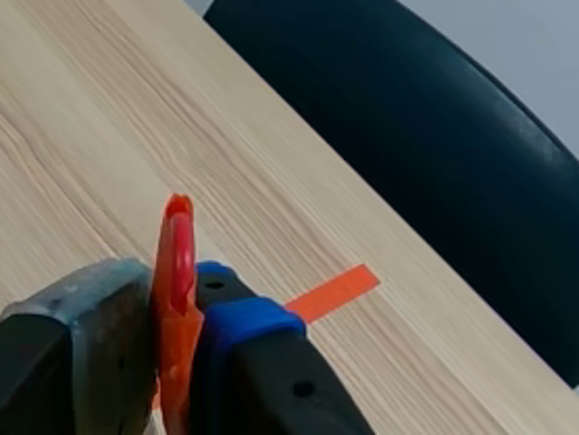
Q1. how far apart the spot at (565, 415) and the spot at (219, 213)
(Unit: mm)
A1. 270

Q2. The spot at (527, 202) or the spot at (473, 34), farther from camera?
A2. spot at (473, 34)

Q3. Next: the spot at (565, 415) or the spot at (17, 9), which is closer to the camera?
A3. spot at (565, 415)

Q4. Find the depth of the spot at (219, 213). (Unit: mm)
A4. 568

Q5. What is the depth value of the spot at (173, 155), in mm?
A5. 591

Q6. i need the depth for the spot at (325, 263)
(Unit: mm)
A6. 568

Q7. How far is the spot at (173, 155) away from the spot at (473, 34), in mm?
A7. 649

